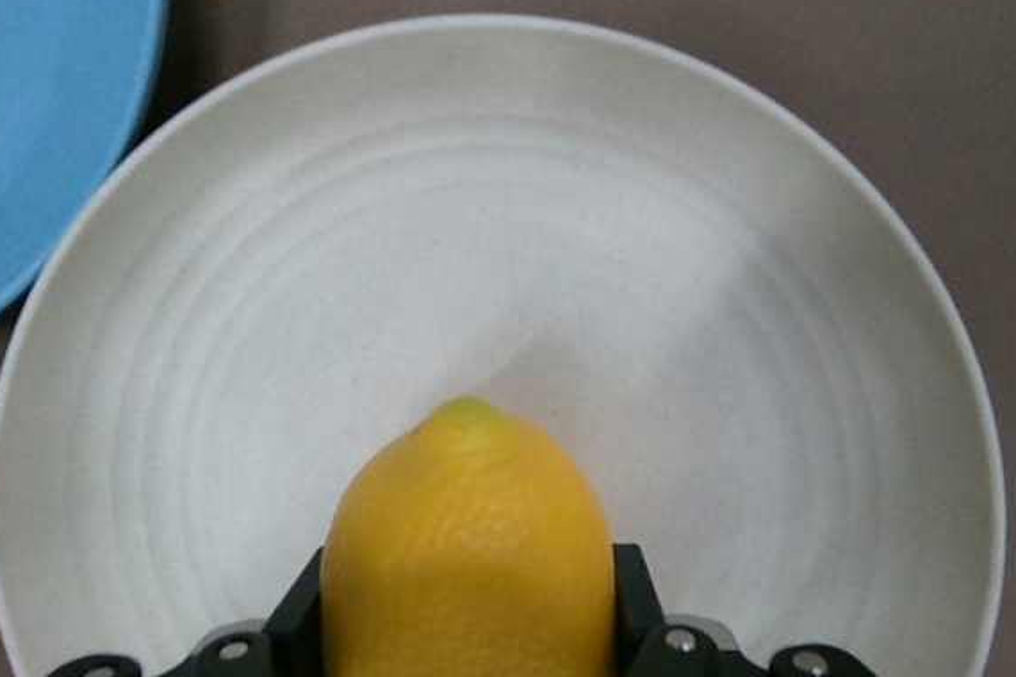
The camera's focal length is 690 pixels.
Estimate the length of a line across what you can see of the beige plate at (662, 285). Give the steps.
True size ≈ 19.8 cm
Edges: (13, 336), (986, 392)
Size in pixels = √((986 - 13)² + (392 - 336)²) = 975 px
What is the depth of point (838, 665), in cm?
10.3
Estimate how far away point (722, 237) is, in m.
0.155
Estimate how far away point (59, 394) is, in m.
0.147
